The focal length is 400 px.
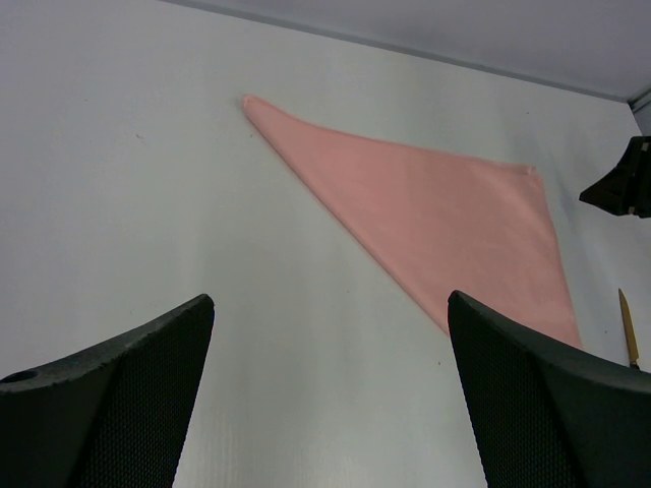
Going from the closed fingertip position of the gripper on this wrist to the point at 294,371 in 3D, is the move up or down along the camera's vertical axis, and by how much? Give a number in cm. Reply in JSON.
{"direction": "down", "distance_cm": 11.2}

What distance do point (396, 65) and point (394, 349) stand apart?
447 mm

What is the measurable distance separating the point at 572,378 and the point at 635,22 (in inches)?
33.76

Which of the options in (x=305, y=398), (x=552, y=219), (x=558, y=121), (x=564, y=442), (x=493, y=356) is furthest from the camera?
(x=558, y=121)

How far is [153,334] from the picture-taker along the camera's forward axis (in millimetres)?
100

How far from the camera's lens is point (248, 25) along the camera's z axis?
1.879ft

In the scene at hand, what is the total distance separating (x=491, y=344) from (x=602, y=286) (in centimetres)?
60.9

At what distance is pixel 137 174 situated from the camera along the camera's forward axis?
0.441m

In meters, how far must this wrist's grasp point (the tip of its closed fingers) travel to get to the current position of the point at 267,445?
0.295

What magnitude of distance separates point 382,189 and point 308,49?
0.248 m

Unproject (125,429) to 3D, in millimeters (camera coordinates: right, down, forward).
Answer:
(-45, 40, 86)

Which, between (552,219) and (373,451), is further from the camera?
(552,219)

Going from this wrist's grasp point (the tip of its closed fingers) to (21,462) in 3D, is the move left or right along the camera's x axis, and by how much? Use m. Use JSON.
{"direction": "left", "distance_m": 0.046}

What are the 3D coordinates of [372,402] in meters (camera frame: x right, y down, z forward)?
(0.045, 0.168, 0.426)

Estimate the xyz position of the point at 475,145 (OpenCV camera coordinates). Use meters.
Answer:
(0.227, -0.157, 0.623)

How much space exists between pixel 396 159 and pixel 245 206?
0.228 m

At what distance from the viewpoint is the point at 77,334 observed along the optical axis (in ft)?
1.201

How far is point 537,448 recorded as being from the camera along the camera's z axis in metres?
0.084

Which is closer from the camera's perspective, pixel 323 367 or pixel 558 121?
pixel 323 367

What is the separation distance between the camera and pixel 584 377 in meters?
0.072

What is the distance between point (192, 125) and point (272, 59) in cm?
16.5

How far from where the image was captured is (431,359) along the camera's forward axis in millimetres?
466

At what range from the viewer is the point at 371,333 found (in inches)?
17.90

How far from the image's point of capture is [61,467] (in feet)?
0.221

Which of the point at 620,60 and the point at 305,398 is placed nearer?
the point at 305,398

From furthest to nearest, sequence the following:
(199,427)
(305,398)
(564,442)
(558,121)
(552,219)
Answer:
(558,121), (552,219), (305,398), (199,427), (564,442)

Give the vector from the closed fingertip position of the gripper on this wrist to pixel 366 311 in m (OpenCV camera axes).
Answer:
(0.043, 0.058, 0.314)
